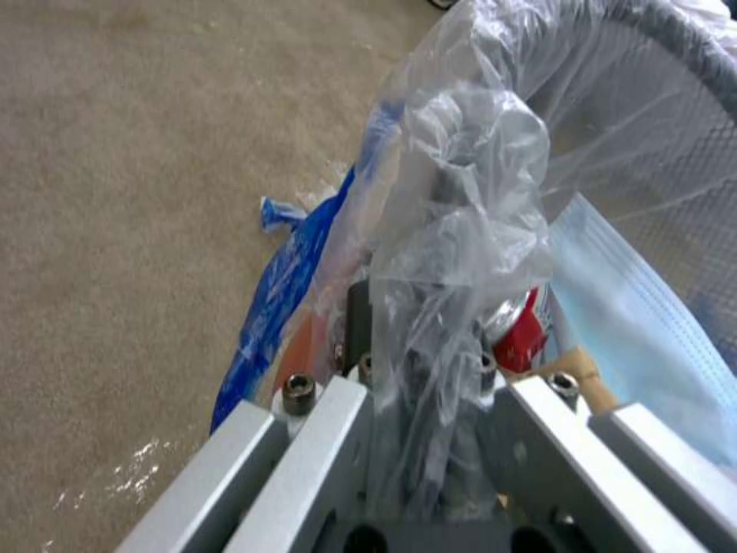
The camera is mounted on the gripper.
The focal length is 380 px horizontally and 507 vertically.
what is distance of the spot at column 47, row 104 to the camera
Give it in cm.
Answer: Looks like 52.6 cm.
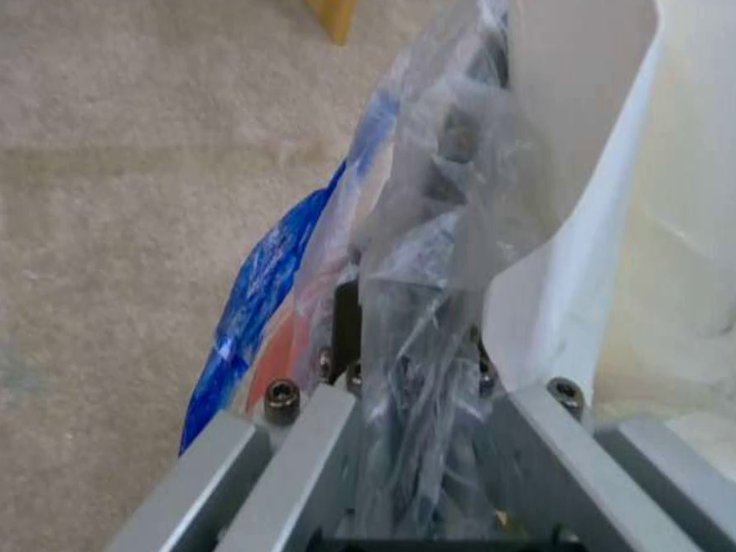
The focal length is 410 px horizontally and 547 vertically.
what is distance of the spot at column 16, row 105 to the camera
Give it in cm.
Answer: Looks like 48.4 cm.
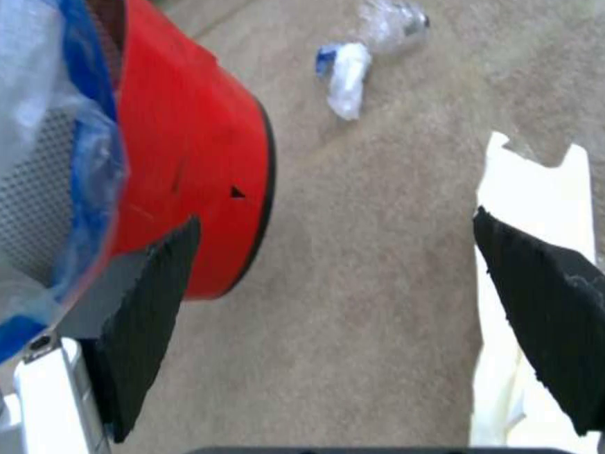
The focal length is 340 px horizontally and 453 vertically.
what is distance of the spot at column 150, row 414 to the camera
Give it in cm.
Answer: Looks like 41.9 cm.
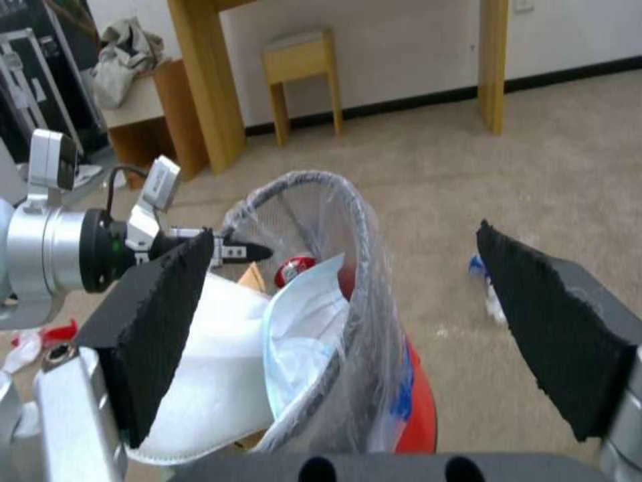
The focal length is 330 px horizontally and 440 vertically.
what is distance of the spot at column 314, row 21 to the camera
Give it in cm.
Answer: Looks like 176.3 cm.
